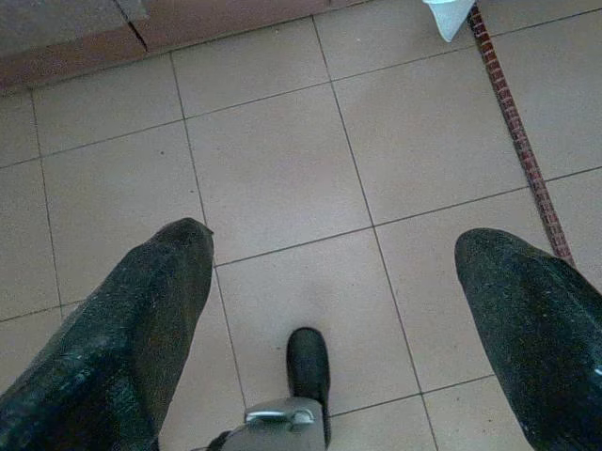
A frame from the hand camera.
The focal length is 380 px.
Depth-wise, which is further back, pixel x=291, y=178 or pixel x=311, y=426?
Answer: Pixel x=291, y=178 is deeper.
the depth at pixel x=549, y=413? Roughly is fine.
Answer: Maybe 7 centimeters.
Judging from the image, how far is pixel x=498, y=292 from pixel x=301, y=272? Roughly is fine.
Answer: I get 61 centimeters.
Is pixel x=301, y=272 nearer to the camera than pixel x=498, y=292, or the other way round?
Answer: Closer: pixel x=498, y=292
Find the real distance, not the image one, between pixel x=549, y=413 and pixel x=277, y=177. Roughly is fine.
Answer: Estimated: 66 centimeters.
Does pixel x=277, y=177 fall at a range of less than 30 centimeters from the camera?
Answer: no
